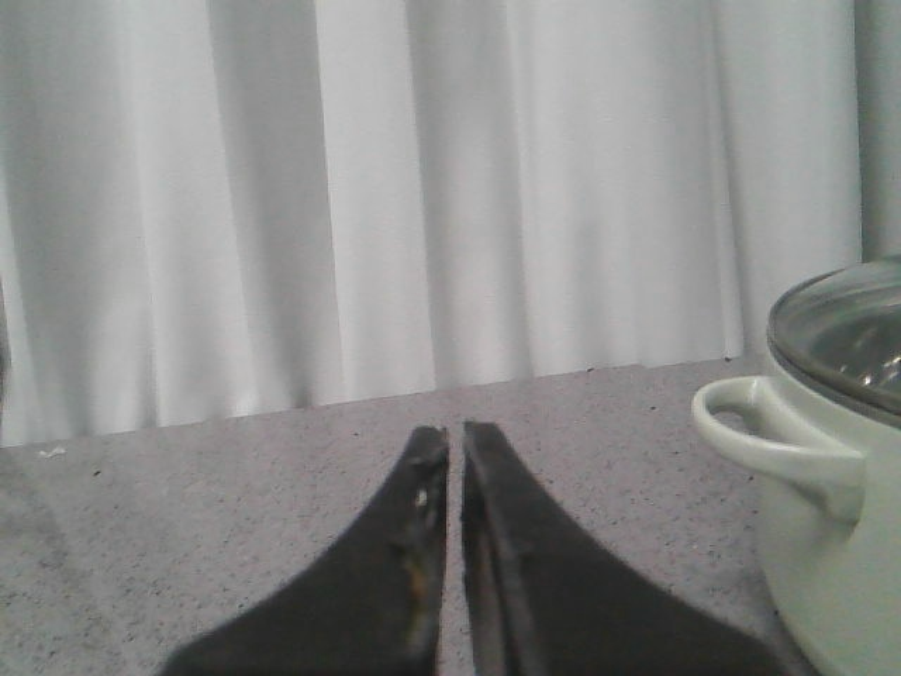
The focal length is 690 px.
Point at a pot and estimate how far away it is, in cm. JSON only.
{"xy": [821, 442], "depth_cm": 23.7}
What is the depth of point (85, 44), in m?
0.62
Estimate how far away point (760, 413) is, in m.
0.28
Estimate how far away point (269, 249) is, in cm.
64.5
